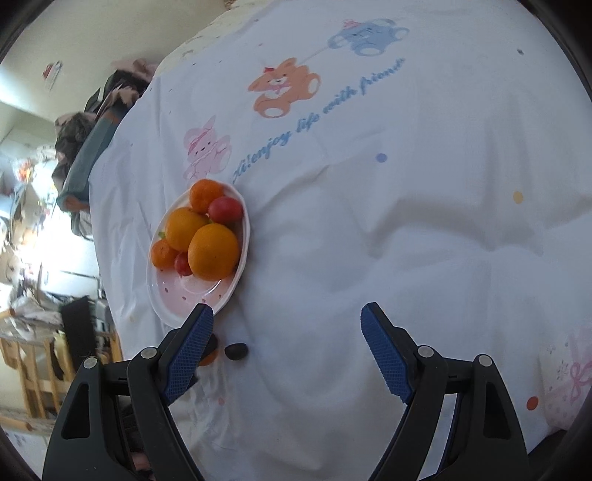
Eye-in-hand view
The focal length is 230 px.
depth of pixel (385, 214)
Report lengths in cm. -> 17.3
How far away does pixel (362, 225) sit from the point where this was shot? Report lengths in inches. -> 7.2
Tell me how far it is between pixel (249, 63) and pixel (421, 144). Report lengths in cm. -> 37.1
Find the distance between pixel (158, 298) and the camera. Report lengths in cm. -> 28.3
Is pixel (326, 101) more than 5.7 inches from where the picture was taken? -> Yes
